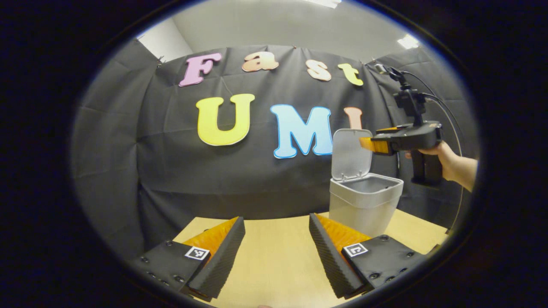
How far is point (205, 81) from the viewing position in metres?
0.695

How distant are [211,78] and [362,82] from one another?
4.273 feet

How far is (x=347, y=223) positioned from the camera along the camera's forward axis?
0.333 metres

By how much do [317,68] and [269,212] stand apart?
1.216 meters

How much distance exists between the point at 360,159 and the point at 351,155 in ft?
0.201

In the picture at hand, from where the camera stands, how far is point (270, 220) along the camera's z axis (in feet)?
2.250

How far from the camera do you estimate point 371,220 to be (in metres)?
0.278

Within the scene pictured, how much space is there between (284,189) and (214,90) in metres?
0.801

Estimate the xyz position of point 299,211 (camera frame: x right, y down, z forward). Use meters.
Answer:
(0.155, 0.354, 0.736)

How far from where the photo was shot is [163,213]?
0.664 metres

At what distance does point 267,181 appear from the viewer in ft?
2.334

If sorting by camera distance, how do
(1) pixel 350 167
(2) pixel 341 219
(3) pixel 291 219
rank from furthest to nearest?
(3) pixel 291 219 → (1) pixel 350 167 → (2) pixel 341 219

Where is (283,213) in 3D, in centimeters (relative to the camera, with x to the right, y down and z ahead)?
(5.9, 36.0, 73.1)

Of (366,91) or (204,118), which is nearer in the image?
(204,118)

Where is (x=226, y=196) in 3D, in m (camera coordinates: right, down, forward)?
(-0.257, 0.236, 0.696)

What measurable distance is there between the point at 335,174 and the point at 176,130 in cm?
87.3

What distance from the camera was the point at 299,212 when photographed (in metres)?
0.736

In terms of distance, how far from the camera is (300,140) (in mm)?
745

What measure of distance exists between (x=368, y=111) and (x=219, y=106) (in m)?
1.166

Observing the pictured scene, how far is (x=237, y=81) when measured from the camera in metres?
0.731

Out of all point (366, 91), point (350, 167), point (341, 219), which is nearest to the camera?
point (341, 219)

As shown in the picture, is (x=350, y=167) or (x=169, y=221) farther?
(x=169, y=221)

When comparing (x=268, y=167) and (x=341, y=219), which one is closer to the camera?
(x=341, y=219)
